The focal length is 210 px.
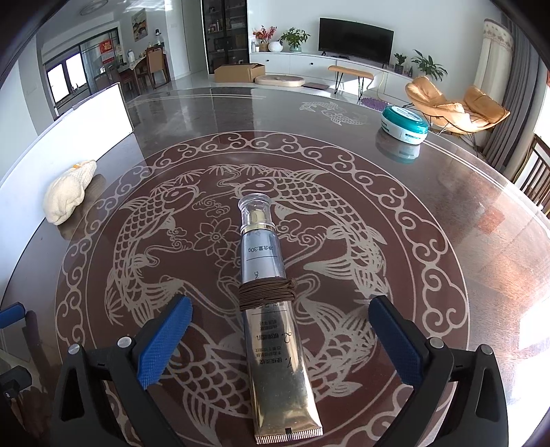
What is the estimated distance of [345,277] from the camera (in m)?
0.12

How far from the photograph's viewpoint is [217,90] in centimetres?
37.7

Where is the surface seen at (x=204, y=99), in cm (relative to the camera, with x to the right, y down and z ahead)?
(-14.9, -27.5, 34.2)

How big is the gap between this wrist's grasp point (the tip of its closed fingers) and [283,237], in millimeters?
38

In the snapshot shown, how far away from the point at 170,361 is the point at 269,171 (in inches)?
6.59

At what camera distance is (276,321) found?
9.1cm

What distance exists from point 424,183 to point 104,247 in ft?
1.04

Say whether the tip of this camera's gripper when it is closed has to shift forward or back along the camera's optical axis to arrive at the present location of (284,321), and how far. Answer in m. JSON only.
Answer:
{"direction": "back", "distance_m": 0.037}

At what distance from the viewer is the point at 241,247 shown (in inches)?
4.53

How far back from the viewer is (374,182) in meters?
0.18

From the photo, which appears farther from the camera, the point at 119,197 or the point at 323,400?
the point at 119,197

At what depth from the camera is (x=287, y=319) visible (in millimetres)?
93

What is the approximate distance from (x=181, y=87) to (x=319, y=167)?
3543 mm

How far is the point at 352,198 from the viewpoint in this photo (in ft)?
0.55

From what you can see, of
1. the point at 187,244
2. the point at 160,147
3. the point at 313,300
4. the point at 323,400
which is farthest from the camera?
the point at 160,147

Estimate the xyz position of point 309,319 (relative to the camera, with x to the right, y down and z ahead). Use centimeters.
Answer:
(1.7, 4.6, 11.0)

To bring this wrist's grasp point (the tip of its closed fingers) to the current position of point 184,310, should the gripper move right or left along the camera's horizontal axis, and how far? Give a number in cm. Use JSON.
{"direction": "left", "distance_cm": 5.1}

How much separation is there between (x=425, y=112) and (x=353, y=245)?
1.66 m

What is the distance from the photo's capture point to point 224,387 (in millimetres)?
87

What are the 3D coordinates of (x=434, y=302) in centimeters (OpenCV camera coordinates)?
(10.6, 4.5, 11.1)

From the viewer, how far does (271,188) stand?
0.562 ft

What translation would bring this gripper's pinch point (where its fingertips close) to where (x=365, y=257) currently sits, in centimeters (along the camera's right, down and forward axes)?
(5.7, -2.2, 0.4)

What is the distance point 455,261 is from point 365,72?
8.140ft

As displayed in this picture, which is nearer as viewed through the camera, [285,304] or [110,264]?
[285,304]

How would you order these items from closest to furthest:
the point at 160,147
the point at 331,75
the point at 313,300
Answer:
1. the point at 313,300
2. the point at 160,147
3. the point at 331,75

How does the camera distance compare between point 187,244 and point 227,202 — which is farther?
point 227,202

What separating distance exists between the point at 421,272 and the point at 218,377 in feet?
0.48
